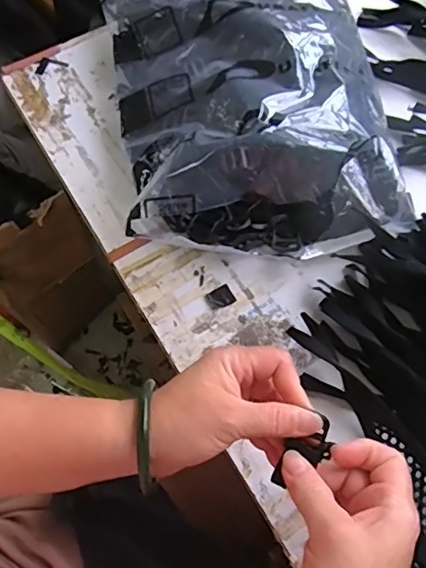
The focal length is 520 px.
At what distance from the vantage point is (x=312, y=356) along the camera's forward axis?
46.0 cm

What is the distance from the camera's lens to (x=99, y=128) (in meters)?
0.557

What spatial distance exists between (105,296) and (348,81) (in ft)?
2.881

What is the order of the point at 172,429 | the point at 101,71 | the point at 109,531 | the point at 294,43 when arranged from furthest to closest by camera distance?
the point at 101,71 → the point at 294,43 → the point at 109,531 → the point at 172,429

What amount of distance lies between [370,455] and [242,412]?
0.284 feet

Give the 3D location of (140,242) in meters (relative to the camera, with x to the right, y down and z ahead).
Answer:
(-0.070, -0.040, 0.504)

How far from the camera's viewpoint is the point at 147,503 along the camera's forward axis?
44.7 centimetres

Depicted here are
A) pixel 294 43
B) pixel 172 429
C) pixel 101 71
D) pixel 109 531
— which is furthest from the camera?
pixel 101 71

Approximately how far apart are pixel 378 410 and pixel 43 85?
474 millimetres

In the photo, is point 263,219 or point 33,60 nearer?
point 263,219

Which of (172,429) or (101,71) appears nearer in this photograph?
(172,429)

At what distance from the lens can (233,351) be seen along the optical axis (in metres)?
0.352

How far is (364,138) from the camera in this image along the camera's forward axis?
1.494 ft

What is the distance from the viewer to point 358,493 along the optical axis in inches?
13.00

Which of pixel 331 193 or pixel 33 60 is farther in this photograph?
pixel 33 60

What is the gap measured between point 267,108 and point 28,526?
41.5 cm

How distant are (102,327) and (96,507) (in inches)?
32.10

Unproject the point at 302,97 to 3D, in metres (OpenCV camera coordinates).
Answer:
(0.081, -0.167, 0.466)

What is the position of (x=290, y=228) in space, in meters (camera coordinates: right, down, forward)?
(0.075, -0.053, 0.504)

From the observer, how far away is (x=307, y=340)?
0.436 meters

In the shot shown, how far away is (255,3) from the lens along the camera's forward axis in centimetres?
53.1

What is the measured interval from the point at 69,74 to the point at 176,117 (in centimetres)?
15.9

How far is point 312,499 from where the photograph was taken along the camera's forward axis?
304mm
